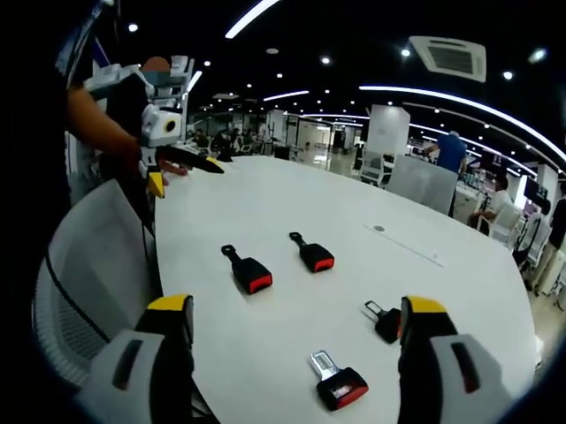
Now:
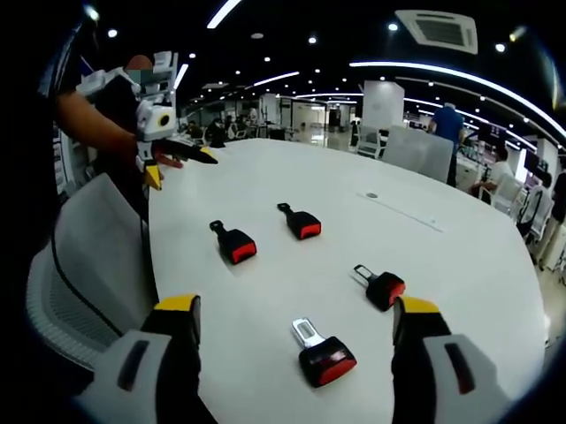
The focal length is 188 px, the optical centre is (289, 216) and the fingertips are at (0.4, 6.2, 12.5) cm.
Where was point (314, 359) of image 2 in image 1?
[331, 387]
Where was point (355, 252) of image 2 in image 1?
[364, 285]
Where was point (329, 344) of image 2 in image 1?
[345, 374]
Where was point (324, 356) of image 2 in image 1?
[340, 384]
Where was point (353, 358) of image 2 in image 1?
[366, 385]
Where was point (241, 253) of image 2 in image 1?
[258, 284]
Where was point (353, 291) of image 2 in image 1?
[364, 325]
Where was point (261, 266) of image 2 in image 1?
[276, 298]
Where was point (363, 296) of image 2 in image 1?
[373, 330]
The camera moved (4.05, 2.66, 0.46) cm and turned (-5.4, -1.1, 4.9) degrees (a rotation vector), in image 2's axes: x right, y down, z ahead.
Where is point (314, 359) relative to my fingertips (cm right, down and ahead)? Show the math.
In image 1: (331, 387)
Lens distortion: too large to triangulate
Depth by eye ≈ 13.9 cm
Right of the camera ≈ 2.4 cm
Down from the camera ≈ 13.6 cm
From the fingertips = (right, down, depth) - fingertips = (2.4, 13.6, 13.9) - (0.4, 6.2, 12.5) = (2.0, 7.4, 1.4) cm
If I closed now, would that point be between the fingertips? no
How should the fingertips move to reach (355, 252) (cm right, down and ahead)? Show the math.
In image 1: (364, 285)
Lens distortion: too large to triangulate
Depth by eye ≈ 32.9 cm
Right of the camera ≈ 12.1 cm
Down from the camera ≈ 6.6 cm
From the fingertips = (right, down, depth) - fingertips = (12.1, 6.6, 32.9) - (0.4, 6.2, 12.5) = (11.7, 0.4, 20.4) cm
If I closed now, would that point be between the fingertips? no
